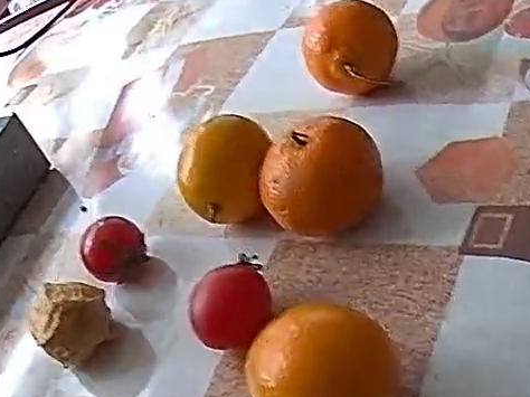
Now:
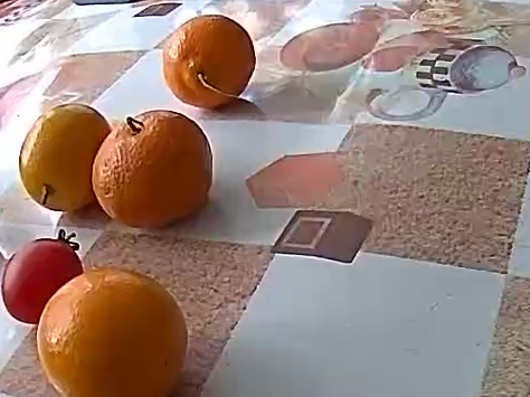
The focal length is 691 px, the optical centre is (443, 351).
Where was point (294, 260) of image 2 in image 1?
[484, 262]
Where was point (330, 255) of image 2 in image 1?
[519, 255]
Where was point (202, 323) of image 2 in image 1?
[403, 335]
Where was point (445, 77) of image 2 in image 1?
out of view
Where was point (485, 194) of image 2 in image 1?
out of view
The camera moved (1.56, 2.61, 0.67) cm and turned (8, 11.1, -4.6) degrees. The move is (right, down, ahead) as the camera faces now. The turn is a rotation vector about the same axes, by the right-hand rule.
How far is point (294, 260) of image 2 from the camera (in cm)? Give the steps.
In image 1: (484, 262)
Lens distortion: small
Without the rotation = (484, 262) rotated by (-8, -11.1, 4.6) degrees = (353, 357)
Disparity in y = 357 - 260 = 97 px
Pixels from centre = 357 - 351 = 6 px
Depth = (focal length * move down - pixels from centre * move ahead) / disparity = (691 * 2.61 - 6 * 0.67) / 97 = (1803.51 - 4.02) / 97 = 1799.49 / 97 = 18.6 cm
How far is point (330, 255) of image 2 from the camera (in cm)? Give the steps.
In image 1: (519, 255)
Lens distortion: small
Without the rotation = (519, 255) rotated by (-8, -11.1, 4.6) degrees = (388, 353)
Disparity in y = 353 - 255 = 98 px
Pixels from centre = 353 - 351 = 2 px
Depth = (focal length * move down - pixels from centre * move ahead) / disparity = (691 * 2.61 - 2 * 0.67) / 98 = (1803.51 - 1.34) / 98 = 1802.17 / 98 = 18.4 cm
